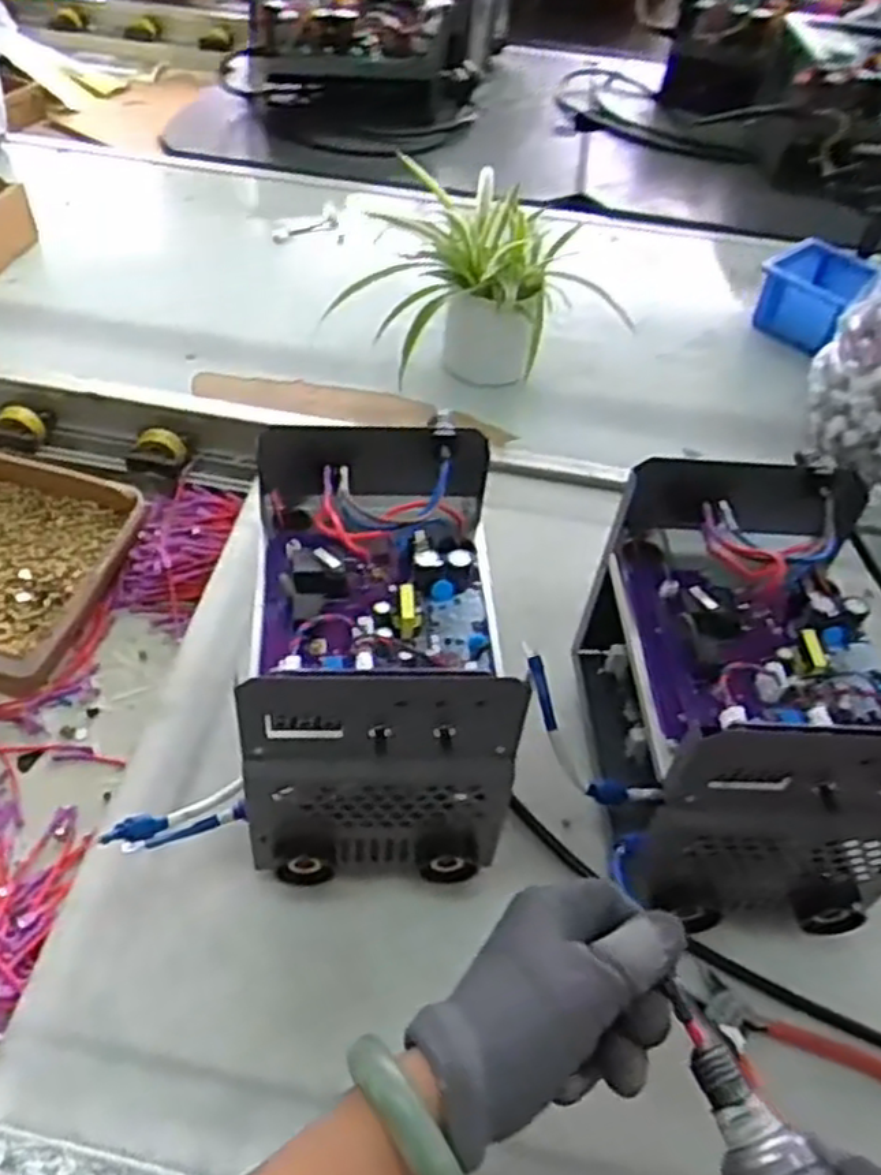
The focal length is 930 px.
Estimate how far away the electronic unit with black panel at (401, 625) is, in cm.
59.2
